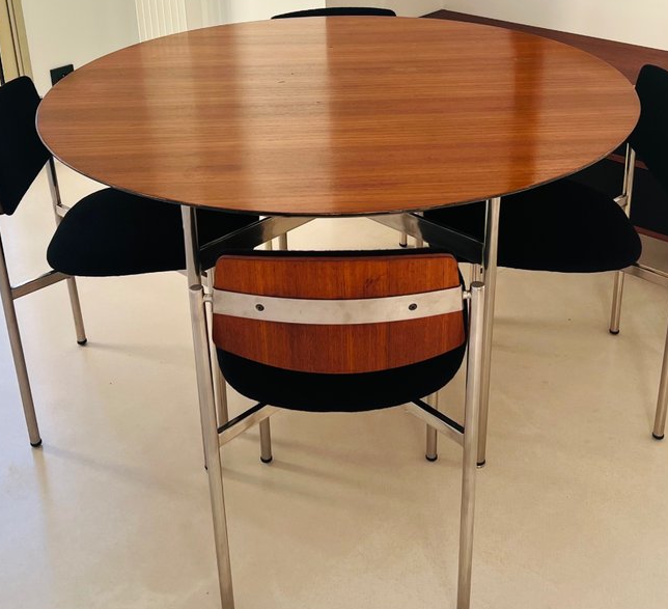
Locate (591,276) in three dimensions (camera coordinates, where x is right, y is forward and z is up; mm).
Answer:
(782, 3010, 85)

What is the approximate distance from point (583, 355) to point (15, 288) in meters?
1.44

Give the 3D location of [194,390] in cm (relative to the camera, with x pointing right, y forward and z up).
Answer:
(-35, 251, -22)

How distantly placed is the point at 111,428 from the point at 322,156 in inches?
38.5

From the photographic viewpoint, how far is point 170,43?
256 cm

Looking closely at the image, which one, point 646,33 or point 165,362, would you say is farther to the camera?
point 646,33

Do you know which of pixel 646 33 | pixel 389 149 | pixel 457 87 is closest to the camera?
pixel 389 149

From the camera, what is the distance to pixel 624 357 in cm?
260

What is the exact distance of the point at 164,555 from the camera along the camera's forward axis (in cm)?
199

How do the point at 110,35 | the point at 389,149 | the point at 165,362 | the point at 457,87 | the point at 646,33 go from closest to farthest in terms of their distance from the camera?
the point at 389,149 → the point at 457,87 → the point at 165,362 → the point at 646,33 → the point at 110,35

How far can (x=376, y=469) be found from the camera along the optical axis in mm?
2208

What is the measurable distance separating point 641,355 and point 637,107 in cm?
83

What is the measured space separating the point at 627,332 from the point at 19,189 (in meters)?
1.62

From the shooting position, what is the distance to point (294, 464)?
2.23 meters

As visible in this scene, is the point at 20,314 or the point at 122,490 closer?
the point at 122,490

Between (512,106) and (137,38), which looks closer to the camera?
(512,106)

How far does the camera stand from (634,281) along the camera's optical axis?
2.96m

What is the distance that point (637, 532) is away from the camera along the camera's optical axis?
202cm

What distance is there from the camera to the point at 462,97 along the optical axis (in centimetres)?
207

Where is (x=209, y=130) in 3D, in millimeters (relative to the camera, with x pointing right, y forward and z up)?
(-241, 1915, 337)

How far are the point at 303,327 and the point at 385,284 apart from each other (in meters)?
0.15

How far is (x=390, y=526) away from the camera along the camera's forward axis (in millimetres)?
2044

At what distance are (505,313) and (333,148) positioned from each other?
3.84 ft
